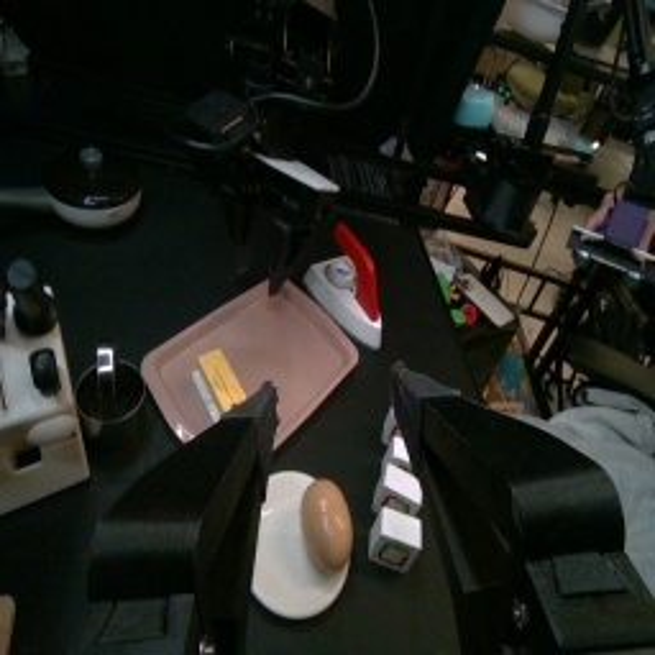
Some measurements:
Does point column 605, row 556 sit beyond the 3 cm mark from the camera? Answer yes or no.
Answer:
yes
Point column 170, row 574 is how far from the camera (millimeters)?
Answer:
69 mm
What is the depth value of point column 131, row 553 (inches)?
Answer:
2.7 in
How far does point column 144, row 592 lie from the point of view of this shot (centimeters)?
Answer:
6.8 cm
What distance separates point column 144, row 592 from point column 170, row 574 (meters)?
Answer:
0.005 m
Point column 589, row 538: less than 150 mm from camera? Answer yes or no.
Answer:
yes
